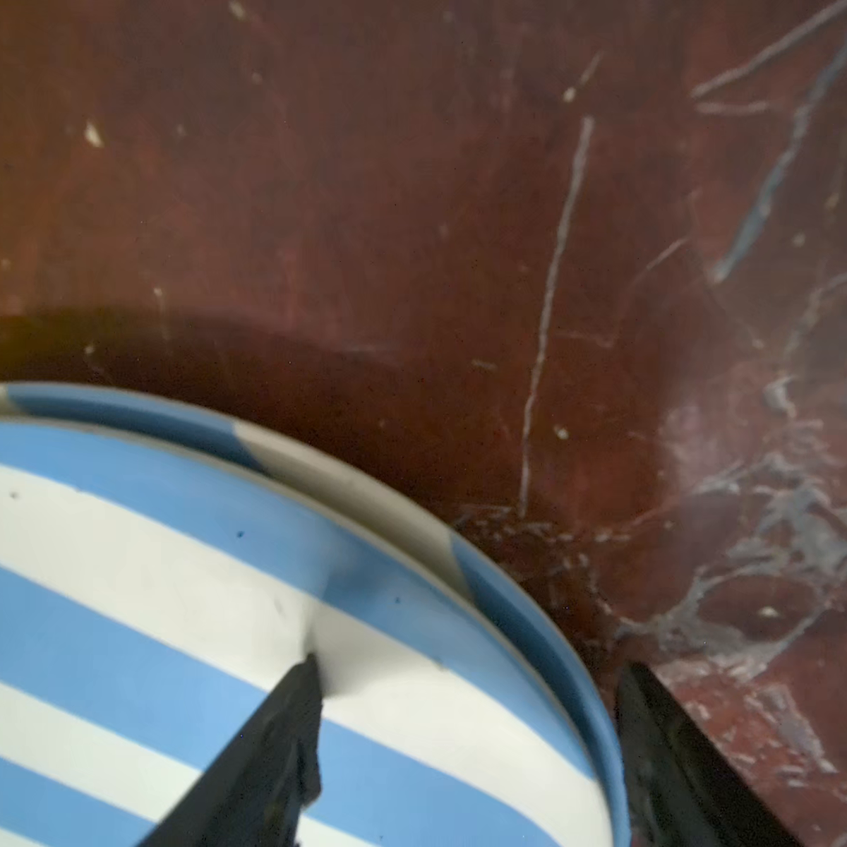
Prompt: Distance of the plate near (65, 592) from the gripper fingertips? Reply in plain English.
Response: From the end effector fingertips to the plate near (65, 592) it is 78 millimeters.

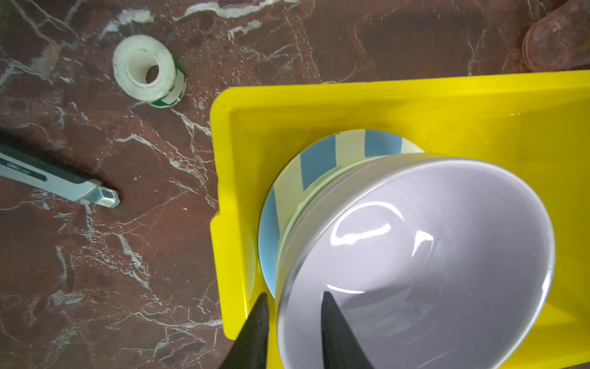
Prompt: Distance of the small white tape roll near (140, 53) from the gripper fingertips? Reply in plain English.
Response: From the end effector fingertips to the small white tape roll near (140, 53) it is 237 millimeters.

